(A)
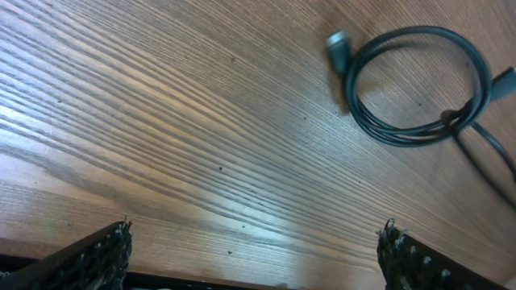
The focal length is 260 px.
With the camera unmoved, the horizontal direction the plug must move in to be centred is left.
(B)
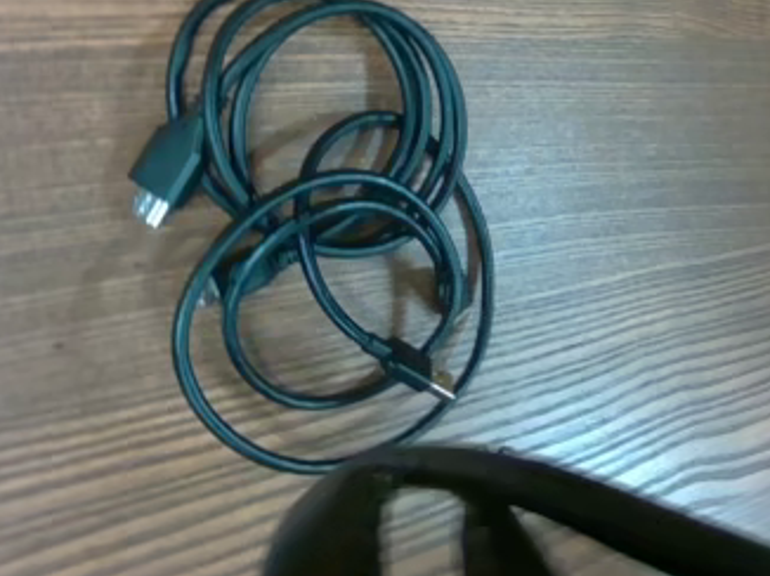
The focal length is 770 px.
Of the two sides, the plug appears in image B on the left.
